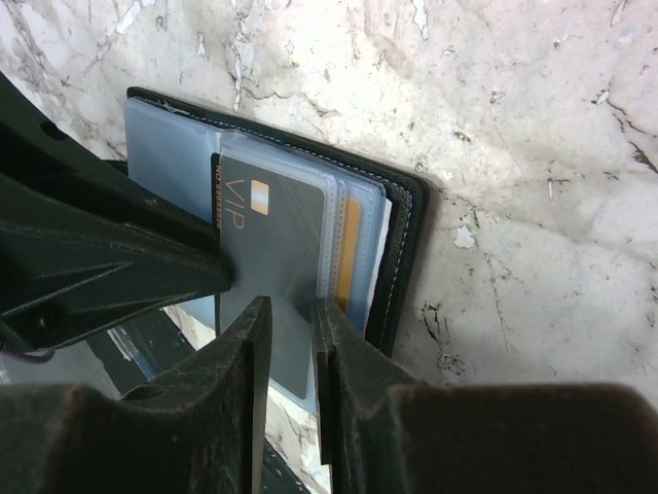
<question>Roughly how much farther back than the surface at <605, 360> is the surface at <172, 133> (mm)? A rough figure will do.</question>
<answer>67</answer>
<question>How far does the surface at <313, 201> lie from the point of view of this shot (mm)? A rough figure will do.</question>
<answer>139</answer>
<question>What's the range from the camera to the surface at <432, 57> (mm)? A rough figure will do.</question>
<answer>116</answer>
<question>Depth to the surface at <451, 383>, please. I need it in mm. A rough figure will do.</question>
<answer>139</answer>
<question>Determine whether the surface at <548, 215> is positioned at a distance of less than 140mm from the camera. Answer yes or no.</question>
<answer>Yes</answer>
